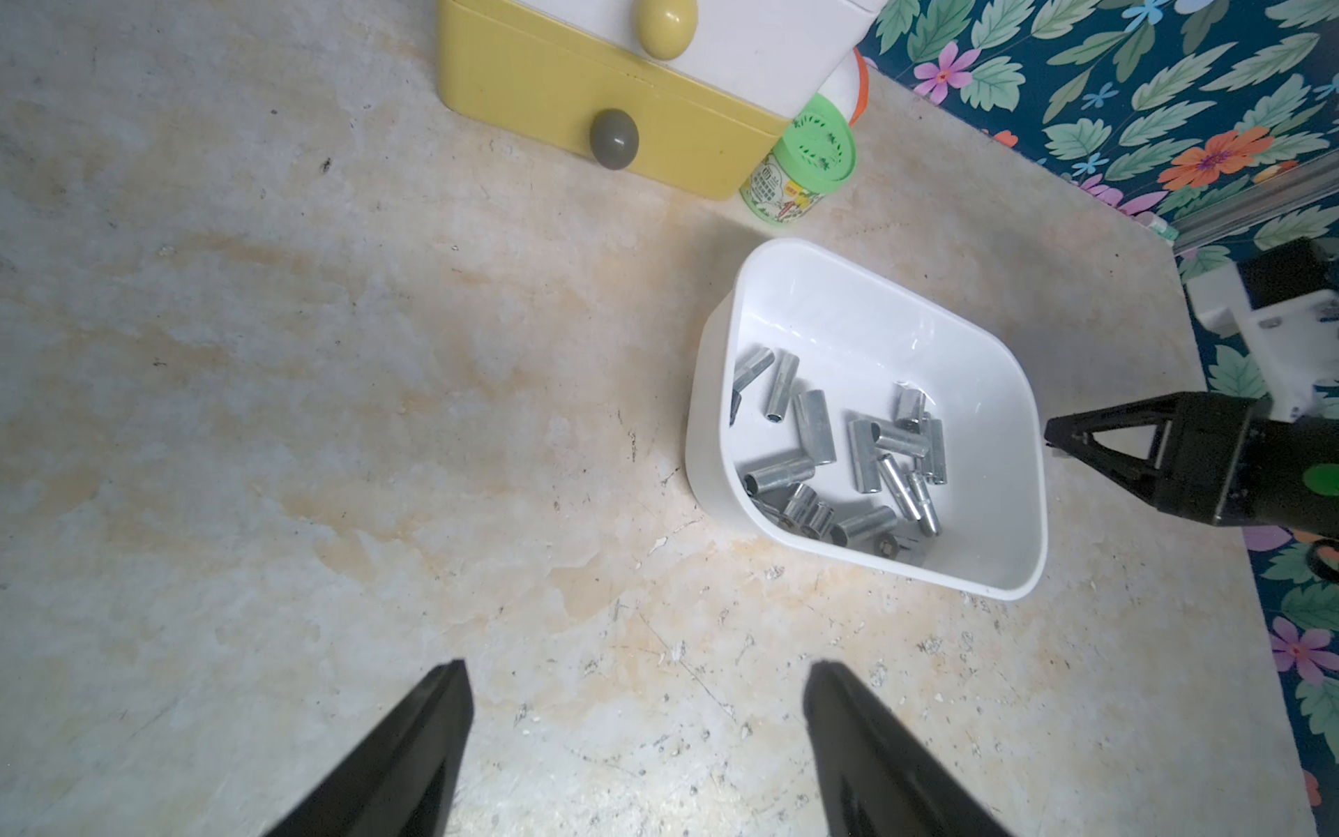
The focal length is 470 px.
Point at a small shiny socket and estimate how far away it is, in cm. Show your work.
Pixel: (811, 402)
Edges: (807, 391), (822, 463)
Apparent span = √((822 − 807)² + (463 − 391)²) = 74 px
Physical span ≈ 4.6 cm
Distance from the camera = focal length × physical span / apparent span = 470 × 4.6 / 74 = 29.2 cm
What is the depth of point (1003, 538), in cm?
31.8
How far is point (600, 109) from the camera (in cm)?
26.6
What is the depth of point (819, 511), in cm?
30.1
